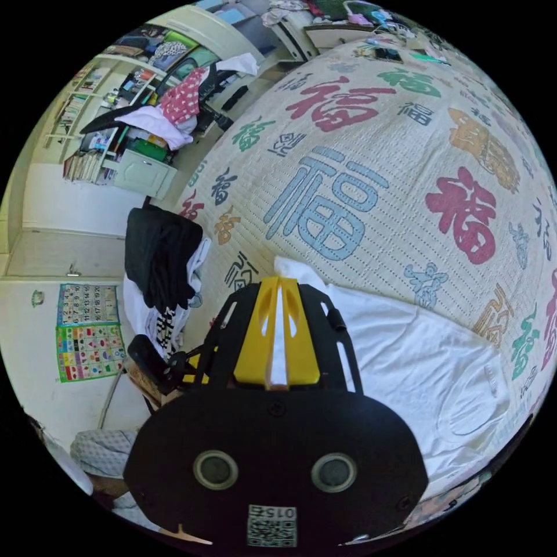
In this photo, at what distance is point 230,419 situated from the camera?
0.134ft

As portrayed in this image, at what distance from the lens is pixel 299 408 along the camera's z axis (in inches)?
1.76

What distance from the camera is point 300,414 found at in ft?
0.141

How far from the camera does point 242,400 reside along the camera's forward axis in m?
0.047

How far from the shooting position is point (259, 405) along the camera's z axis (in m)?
0.045

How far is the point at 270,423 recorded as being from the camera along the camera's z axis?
0.041 m
